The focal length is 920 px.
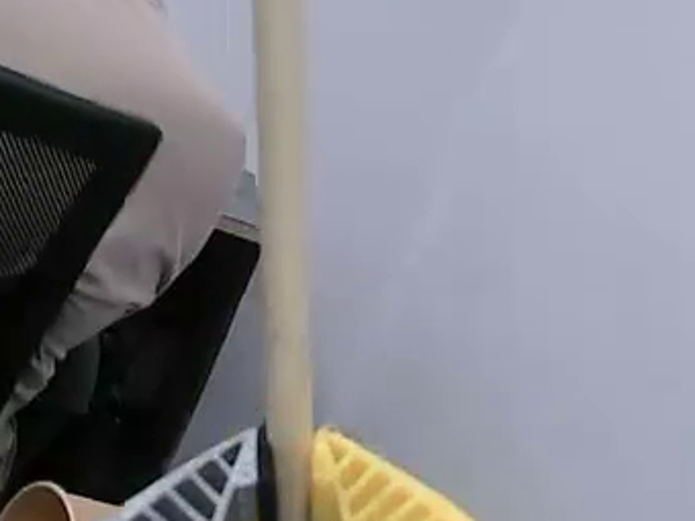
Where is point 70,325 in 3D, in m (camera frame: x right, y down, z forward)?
(-0.218, 0.052, 0.726)

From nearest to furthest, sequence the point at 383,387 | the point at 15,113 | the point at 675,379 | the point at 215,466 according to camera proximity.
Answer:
1. the point at 215,466
2. the point at 15,113
3. the point at 675,379
4. the point at 383,387

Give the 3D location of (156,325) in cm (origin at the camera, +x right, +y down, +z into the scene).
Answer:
(-30.5, 10.4, 147.1)

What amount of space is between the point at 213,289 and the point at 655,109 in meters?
0.721

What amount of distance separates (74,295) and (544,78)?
0.780 m

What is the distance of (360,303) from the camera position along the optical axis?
1485 mm

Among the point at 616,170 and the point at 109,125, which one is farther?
the point at 616,170

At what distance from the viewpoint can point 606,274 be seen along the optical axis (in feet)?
3.470

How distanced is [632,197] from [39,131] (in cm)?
70.7

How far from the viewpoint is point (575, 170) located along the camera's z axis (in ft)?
3.786

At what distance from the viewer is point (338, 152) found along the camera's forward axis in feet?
4.959

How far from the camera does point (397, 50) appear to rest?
150.2cm

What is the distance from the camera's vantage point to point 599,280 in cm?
106.5

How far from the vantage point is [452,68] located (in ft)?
4.806

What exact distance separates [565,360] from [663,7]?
428 mm

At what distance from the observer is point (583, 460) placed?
1.010 m

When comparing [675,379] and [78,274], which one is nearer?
[78,274]
